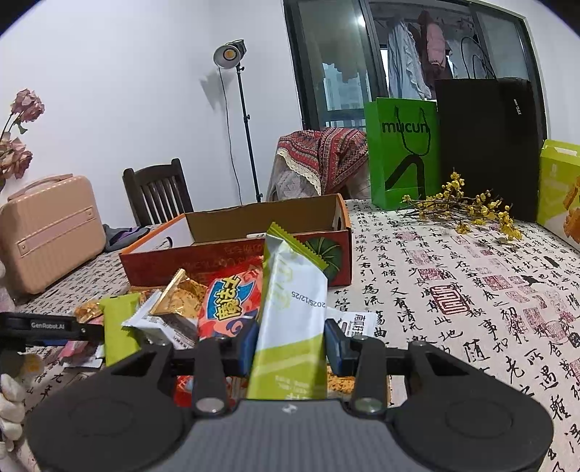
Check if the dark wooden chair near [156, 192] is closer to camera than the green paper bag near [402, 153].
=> No.
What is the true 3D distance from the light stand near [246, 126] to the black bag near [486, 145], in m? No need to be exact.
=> Roughly 1.57 m in a straight line.
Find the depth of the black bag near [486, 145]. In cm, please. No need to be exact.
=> 43 cm, roughly.
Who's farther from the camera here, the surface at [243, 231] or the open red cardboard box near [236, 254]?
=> The surface at [243, 231], by depth.
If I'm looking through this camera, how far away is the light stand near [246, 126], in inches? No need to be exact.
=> 65 in, roughly.
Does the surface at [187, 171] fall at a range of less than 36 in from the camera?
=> No.
